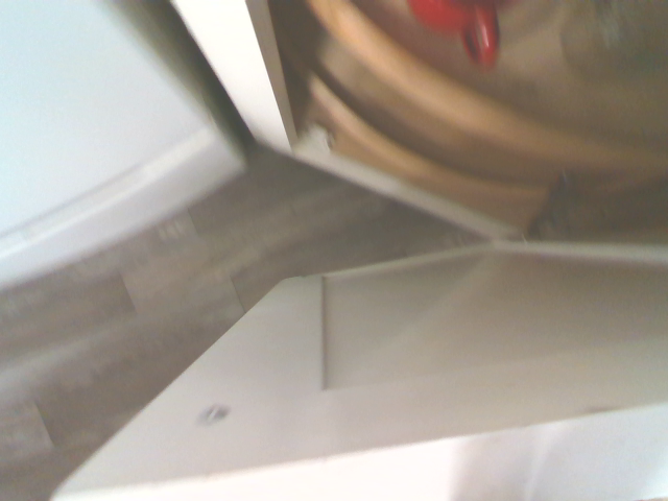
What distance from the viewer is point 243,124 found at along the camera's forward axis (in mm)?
913

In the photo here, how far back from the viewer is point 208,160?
0.700 metres

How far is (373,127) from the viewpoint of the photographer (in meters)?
0.780

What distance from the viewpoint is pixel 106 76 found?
16.53 inches

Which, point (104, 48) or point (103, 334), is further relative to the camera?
point (103, 334)

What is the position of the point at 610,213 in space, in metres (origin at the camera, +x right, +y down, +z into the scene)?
(0.331, -0.046, 0.763)

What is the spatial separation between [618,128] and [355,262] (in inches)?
19.57

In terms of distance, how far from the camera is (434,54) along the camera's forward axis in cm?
47.8

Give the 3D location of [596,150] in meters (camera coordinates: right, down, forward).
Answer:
(0.195, -0.075, 0.474)

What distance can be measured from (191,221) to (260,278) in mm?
130

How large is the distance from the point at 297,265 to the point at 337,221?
0.088 meters

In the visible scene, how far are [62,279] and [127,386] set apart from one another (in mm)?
185

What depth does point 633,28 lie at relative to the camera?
18.37 inches

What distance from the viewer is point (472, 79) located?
0.482m

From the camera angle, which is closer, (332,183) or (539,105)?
(539,105)

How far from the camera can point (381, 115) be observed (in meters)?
0.783

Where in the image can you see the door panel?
(438, 344)

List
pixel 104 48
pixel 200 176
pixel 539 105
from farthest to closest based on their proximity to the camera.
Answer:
pixel 200 176
pixel 539 105
pixel 104 48
